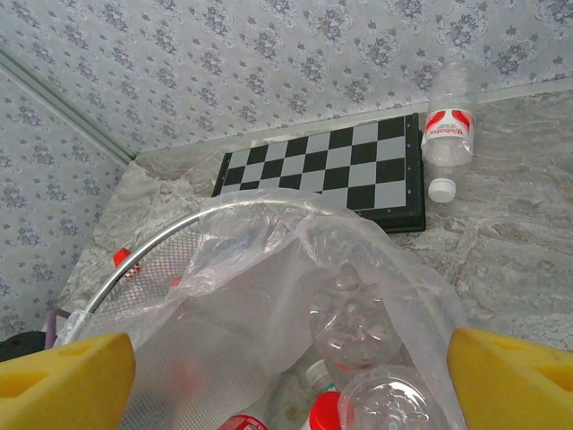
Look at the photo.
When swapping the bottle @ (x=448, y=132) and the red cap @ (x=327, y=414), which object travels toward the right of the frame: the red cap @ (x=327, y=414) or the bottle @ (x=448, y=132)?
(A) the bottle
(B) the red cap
(B)

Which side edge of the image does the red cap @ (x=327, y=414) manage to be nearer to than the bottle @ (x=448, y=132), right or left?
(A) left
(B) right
(A)

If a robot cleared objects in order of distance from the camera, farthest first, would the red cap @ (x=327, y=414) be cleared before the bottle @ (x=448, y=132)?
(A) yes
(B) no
(B)

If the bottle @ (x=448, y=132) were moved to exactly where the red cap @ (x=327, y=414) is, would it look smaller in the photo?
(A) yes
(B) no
(B)

